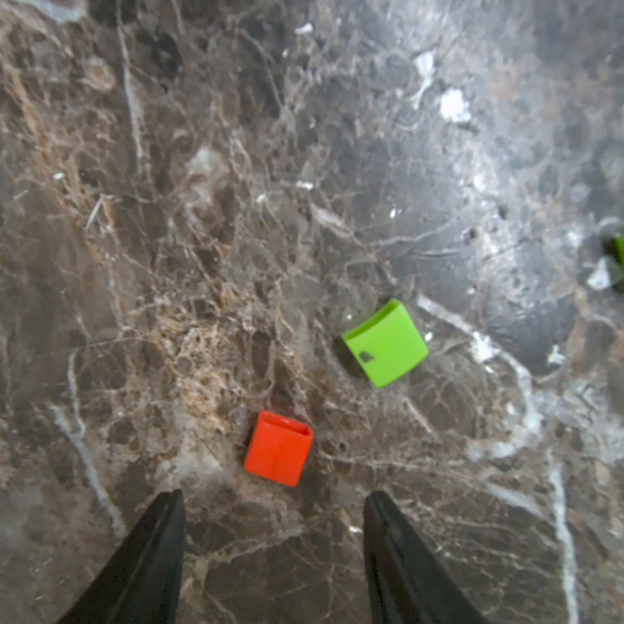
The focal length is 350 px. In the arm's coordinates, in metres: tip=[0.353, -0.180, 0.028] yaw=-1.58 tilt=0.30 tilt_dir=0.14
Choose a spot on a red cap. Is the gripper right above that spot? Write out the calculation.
Red cap: at (277, 448)
Where the gripper would land: (274, 479)
Error right in the picture ≈ 0.001 m
Error up in the picture ≈ 0.010 m
Picture right, in the arm's axes = (cos(yaw), sin(yaw)) = (cos(-1.58), sin(-1.58)) = (-0.009, -1.000)
Picture up, in the arm's axes = (-sin(yaw), cos(yaw)) = (1.000, -0.009)
Move = error right * picture right + error up * picture up = 0.001 * (-0.009, -1.000) + 0.010 * (1.000, -0.009) = (0.010, -0.001) m
Goal = tip + move = (0.353, -0.180) + (0.010, -0.001) = (0.363, -0.181) m
Distance to move = sqrt(0.010^2 + (-0.001)^2) = 0.010 m
Lined up (within 0.02 m)? 0.010 < 0.02, so yes
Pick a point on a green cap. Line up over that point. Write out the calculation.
Green cap: at (386, 344)
Where the gripper would land: (274, 479)
Error right in the picture ≈ 0.032 m
Error up in the picture ≈ 0.041 m
Picture right, in the arm's axes = (cos(yaw), sin(yaw)) = (cos(-1.58), sin(-1.58)) = (-0.009, -1.000)
Picture up, in the arm's axes = (-sin(yaw), cos(yaw)) = (1.000, -0.009)
Move = error right * picture right + error up * picture up = 0.032 * (-0.009, -1.000) + 0.041 * (1.000, -0.009) = (0.041, -0.032) m
Goal = tip + move = (0.353, -0.180) + (0.041, -0.032) = (0.394, -0.212) m
Distance to move = sqrt(0.041^2 + (-0.032)^2) = 0.052 m
Already lined up (within 0.02 m)? 0.052 >= 0.02, so no
